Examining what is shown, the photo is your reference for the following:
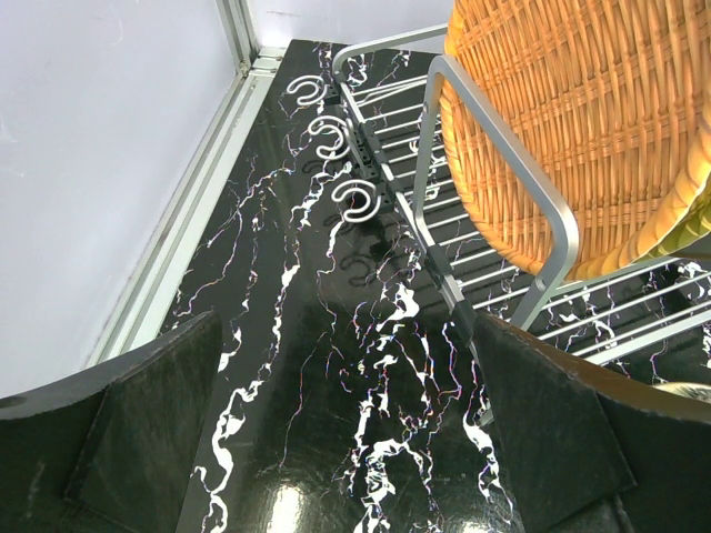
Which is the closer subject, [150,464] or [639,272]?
[150,464]

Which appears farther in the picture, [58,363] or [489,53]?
[58,363]

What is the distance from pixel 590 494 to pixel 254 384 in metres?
0.358

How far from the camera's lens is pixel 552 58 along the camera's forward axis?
0.199 metres

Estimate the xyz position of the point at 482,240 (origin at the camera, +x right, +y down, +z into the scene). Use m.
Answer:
(0.136, -0.033, 0.470)

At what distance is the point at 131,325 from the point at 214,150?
0.840 ft

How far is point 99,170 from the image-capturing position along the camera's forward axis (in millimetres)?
437

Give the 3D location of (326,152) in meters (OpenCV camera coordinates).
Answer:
(-0.039, -0.148, 0.543)

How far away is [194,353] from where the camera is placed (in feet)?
0.397

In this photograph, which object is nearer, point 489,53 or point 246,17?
point 489,53

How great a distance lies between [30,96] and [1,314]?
182 mm

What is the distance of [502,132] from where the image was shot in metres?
0.213

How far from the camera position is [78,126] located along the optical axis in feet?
1.317

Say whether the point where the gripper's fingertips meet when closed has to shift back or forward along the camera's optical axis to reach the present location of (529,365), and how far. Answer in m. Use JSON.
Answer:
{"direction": "back", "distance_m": 0.044}

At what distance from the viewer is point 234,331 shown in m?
0.429

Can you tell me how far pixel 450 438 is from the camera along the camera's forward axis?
14.77 inches

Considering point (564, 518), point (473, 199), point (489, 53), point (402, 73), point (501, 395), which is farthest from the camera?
point (402, 73)

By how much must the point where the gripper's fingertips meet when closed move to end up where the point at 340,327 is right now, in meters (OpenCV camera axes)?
(-0.014, 0.037, 0.279)

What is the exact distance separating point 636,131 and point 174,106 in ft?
1.730

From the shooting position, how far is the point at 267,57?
66.9cm

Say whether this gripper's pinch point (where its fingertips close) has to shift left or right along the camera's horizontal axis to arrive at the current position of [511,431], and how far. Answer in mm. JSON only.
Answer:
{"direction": "right", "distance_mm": 44}

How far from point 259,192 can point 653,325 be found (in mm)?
442

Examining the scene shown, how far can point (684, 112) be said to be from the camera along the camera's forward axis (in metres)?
0.146

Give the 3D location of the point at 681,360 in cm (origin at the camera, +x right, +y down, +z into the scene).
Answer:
(30.5, 8.4, 40.2)

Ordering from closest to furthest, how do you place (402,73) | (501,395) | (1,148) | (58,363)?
(501,395), (1,148), (58,363), (402,73)

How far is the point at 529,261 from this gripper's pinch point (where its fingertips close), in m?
0.135

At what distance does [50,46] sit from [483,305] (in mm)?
451
